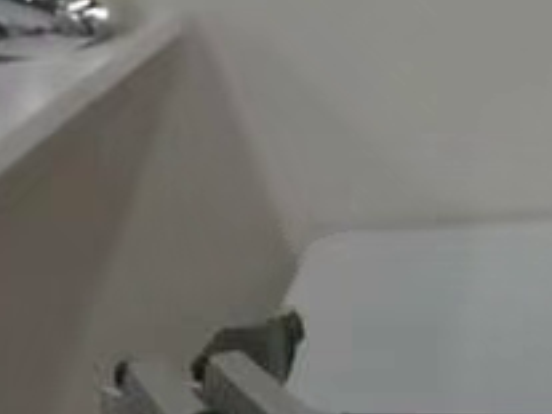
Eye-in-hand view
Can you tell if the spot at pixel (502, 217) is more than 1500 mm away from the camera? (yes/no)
no
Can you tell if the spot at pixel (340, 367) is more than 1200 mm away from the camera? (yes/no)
no
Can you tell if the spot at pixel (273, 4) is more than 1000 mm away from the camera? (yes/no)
no
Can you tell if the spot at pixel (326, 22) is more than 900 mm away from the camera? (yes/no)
no
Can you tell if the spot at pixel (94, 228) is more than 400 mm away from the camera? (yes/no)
yes
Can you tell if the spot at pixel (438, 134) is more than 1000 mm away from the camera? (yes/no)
no
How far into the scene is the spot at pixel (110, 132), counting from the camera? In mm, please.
773
